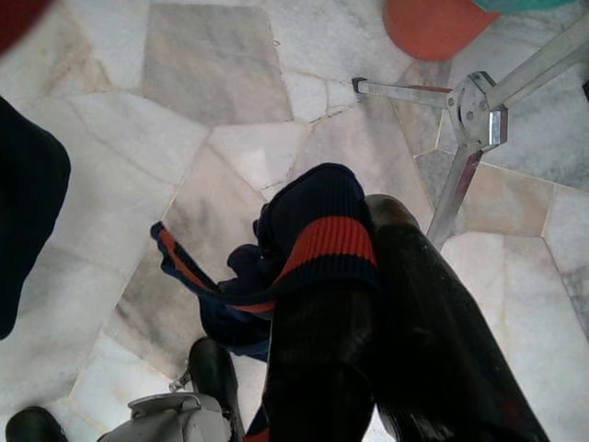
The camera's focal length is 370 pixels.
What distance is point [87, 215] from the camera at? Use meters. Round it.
about 0.65 m

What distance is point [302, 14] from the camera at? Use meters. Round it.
about 0.76 m

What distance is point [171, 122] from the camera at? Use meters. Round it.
about 0.69 m

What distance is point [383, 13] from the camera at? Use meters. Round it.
about 0.77 m

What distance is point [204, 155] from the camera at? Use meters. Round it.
about 0.69 m

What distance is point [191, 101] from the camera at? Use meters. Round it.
about 0.70 m

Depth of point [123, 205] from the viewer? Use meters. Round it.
about 0.66 m

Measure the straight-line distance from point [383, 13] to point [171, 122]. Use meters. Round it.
about 0.48 m

